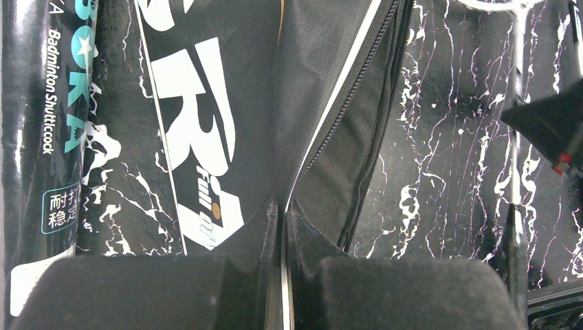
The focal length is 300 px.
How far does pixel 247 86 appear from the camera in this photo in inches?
9.88

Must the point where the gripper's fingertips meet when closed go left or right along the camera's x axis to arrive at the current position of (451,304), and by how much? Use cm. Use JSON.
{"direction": "right", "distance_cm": 1.9}

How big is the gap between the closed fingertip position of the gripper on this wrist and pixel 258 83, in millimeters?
132

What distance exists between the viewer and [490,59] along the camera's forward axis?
1.025 feet

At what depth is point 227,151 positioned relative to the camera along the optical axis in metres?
0.263

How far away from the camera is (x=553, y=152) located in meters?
0.266

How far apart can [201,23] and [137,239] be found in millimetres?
206

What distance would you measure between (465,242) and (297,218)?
0.359m

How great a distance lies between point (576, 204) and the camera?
40.3cm

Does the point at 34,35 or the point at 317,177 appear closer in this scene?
the point at 34,35

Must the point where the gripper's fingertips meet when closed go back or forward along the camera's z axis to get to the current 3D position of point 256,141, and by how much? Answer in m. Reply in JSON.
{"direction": "forward", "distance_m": 0.111}

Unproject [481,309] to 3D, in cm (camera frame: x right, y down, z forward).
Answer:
(2.0, 1.4, 3.0)

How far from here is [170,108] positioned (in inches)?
10.15

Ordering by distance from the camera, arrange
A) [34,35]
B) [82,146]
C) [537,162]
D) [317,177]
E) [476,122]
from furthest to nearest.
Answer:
[537,162] → [476,122] → [317,177] → [82,146] → [34,35]

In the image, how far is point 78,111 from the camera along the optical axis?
0.669 feet

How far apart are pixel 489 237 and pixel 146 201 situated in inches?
16.32

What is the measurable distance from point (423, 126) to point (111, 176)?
1.022ft

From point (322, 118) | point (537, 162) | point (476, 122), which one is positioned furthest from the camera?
point (537, 162)

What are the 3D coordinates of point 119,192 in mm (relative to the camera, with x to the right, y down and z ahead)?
(-151, 22, 269)

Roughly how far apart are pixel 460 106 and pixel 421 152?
0.211ft

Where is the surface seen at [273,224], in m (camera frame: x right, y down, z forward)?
(-0.004, 0.020, 0.106)

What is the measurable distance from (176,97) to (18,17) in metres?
0.108

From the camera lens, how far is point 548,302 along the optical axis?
447mm

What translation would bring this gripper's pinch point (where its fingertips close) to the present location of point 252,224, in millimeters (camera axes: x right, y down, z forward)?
(-9, 2, -46)

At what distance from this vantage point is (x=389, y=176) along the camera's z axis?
32.6 cm

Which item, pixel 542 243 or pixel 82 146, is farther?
pixel 542 243

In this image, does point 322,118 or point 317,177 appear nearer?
point 322,118
